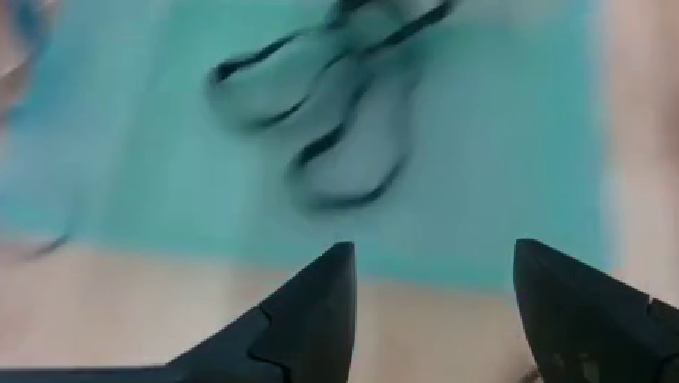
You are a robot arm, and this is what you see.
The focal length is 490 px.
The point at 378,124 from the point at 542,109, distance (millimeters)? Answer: 98 millimeters
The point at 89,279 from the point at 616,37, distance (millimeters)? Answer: 335 millimeters
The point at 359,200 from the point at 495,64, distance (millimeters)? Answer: 121 millimeters
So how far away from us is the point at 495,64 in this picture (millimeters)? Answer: 290 millimeters
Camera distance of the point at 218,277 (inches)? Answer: 10.1 inches
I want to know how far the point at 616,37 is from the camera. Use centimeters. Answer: 29.3 centimeters
